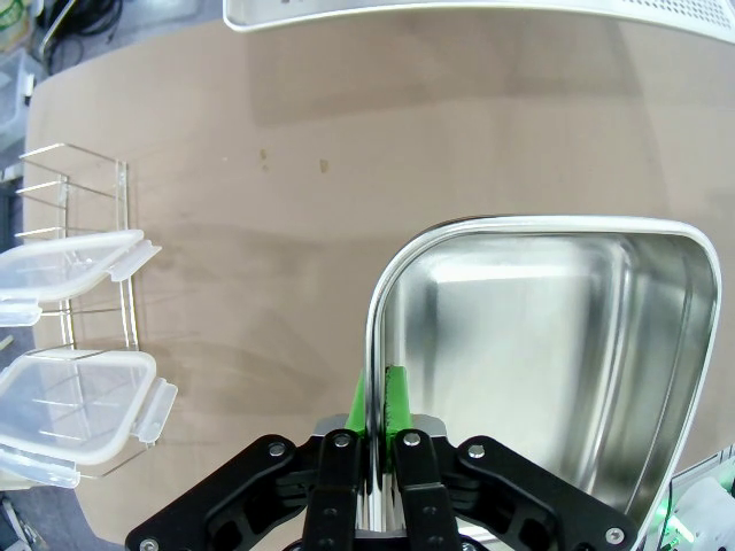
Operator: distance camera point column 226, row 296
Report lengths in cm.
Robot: It's 37.4 cm away.
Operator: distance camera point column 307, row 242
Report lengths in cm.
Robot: It's 37.2 cm away.
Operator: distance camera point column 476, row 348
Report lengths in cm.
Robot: It's 20.2 cm away.
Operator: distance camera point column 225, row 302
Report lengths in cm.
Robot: It's 37.4 cm away.
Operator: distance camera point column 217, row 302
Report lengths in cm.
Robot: It's 37.4 cm away.
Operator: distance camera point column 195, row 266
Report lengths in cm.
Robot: It's 37.3 cm away.
